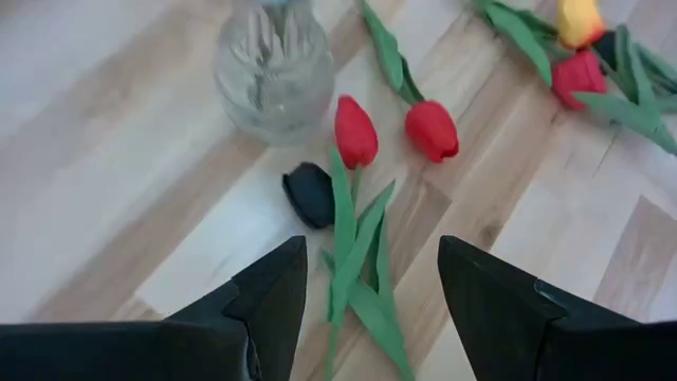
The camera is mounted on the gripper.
What's the depth to the spot at pixel <528, 203>? Measure in m. Digits only.
Answer:
0.275
The spot at pixel <607, 54>: more than 0.2 metres from the lens or not? (Y/N)
Answer:
Y
Camera-to-spot at pixel <471, 173> range? Measure in m. Digits only.
Answer:
0.273
What's the as-the-crow-flies distance from the spot at pixel <273, 120> to the round vase at <276, 65>? Measure in m. Digits only.
Answer:
0.036
Tell me how far into the scene the round vase at <276, 65> sits, measured from the camera. Measure in m. Digits only.
Answer:
0.169
Tell me the distance from the camera to the spot at pixel <131, 339>. Measure in m. Digits only.
Answer:
0.035
is the camera less than 0.1 metres away from the spot at pixel <273, 120>
(Y/N)
Answer:
N
How far away from the viewer does the spot at pixel <282, 36> sit? Measure in m. Digits only.
Answer:
0.156
